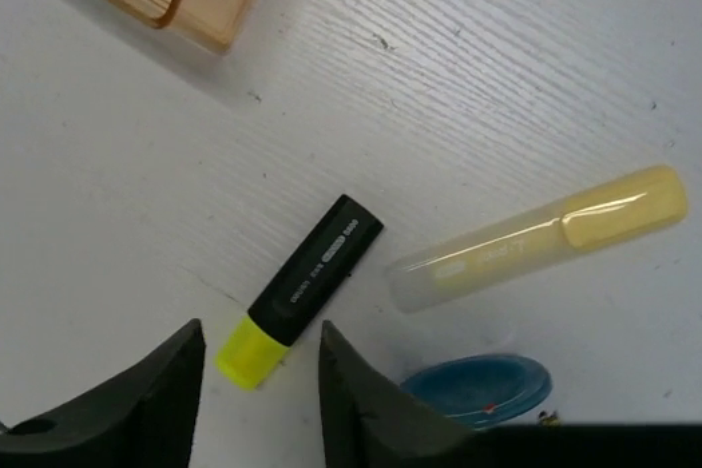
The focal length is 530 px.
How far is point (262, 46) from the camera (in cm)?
24.0
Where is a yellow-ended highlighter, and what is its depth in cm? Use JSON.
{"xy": [639, 203], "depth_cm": 20.2}
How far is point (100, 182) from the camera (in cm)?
27.5
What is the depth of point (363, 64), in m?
0.229
